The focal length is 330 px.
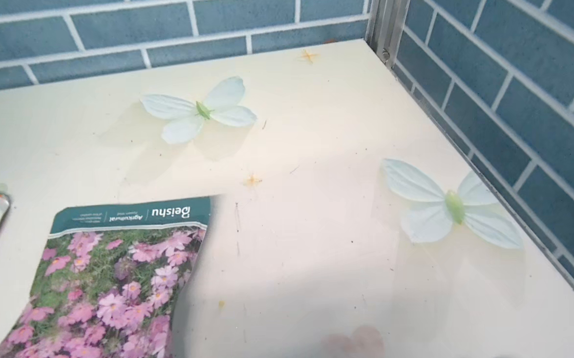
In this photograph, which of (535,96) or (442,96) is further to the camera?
(442,96)

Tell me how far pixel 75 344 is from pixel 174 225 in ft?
0.29

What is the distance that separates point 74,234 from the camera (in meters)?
0.23

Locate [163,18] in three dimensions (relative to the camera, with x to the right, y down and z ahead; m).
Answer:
(-0.140, -0.166, 0.396)

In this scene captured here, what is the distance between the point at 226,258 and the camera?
0.23m

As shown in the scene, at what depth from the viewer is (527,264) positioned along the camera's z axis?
0.753 feet

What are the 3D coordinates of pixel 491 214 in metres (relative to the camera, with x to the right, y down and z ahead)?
(0.161, 0.027, 0.259)

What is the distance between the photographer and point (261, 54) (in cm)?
42.2

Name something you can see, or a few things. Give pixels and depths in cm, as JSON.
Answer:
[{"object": "purple-pink bag", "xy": [97, 316], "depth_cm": 18.5}]

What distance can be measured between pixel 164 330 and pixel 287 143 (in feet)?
0.62

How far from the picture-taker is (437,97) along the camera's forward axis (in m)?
0.41

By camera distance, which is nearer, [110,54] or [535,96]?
[535,96]

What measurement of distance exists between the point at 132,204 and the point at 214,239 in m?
0.07

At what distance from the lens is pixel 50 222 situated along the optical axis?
245 mm

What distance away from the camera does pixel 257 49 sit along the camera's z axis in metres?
0.45

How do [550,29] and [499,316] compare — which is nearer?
[499,316]

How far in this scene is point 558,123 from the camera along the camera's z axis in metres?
0.28

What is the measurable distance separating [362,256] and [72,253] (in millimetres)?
198
